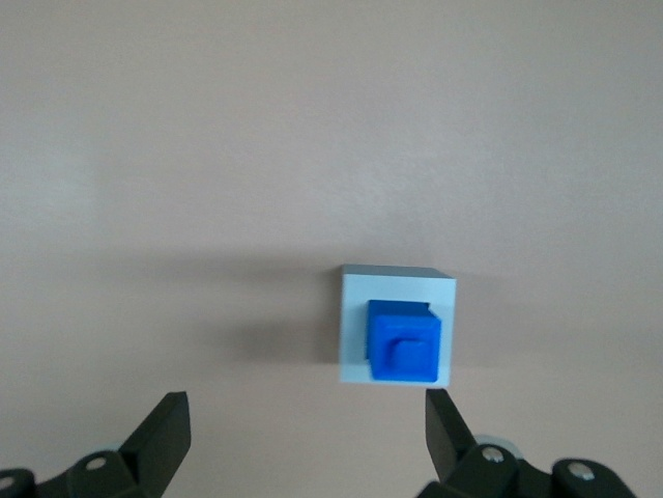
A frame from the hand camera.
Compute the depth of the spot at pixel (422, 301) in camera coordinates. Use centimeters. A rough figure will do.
32
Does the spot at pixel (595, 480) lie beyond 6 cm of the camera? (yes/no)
yes
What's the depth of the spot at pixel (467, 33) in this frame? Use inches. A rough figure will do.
15
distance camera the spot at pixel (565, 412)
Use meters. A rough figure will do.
0.41
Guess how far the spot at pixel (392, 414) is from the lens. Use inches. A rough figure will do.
16
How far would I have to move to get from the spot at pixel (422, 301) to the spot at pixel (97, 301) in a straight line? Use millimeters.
318
